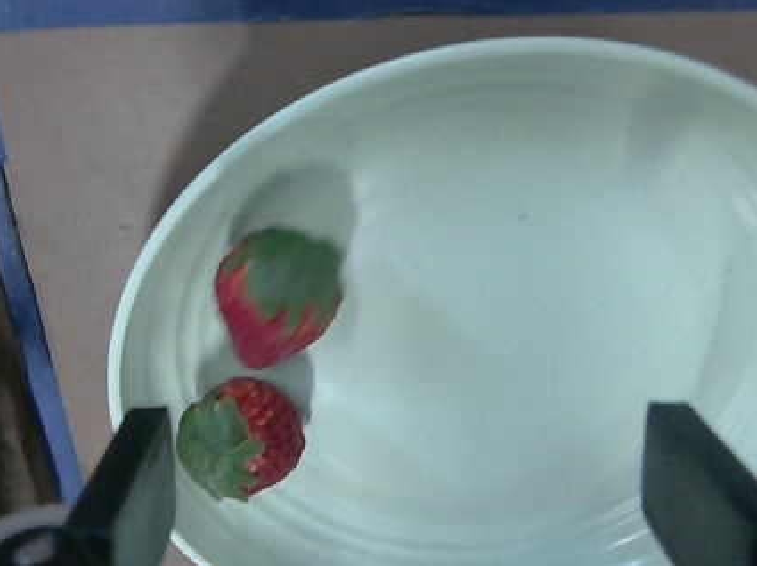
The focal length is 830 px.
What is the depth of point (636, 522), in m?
0.255
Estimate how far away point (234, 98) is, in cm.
19.5
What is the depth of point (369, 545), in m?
0.258
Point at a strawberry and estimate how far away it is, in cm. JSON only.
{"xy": [239, 440], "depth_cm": 21.3}
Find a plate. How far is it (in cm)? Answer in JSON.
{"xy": [588, 230], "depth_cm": 20.7}
